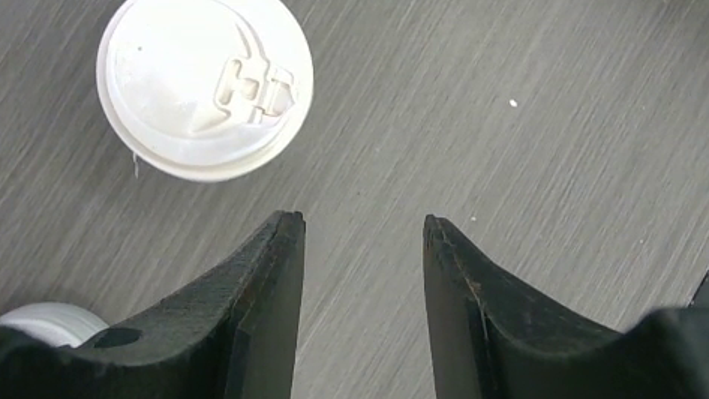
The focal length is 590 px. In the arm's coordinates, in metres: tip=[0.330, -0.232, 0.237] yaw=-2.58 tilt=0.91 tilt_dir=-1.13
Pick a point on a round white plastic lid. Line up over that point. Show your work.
Round white plastic lid: pixel (204, 66)
Spot straight below the gripper: (310, 190)
Gap right in the image ≈ -0.050 m
Gap up in the image ≈ 0.056 m
Image right, in the arm's axes = (cos(yaw), sin(yaw)) = (cos(-2.58), sin(-2.58)) = (-0.846, -0.533)
Image up, in the arm's axes = (-sin(yaw), cos(yaw)) = (0.533, -0.846)
Move = gap right × image right + gap up × image up = -0.050 × (-0.846, -0.533) + 0.056 × (0.533, -0.846) = (0.072, -0.021) m
Target = tip + move = (0.330, -0.232) + (0.072, -0.021) = (0.402, -0.253) m
Distance to move = √(0.072² + (-0.021)²) = 0.075 m
Lined up before the move (within 0.02 m)? 0.075 ≥ 0.02, so no
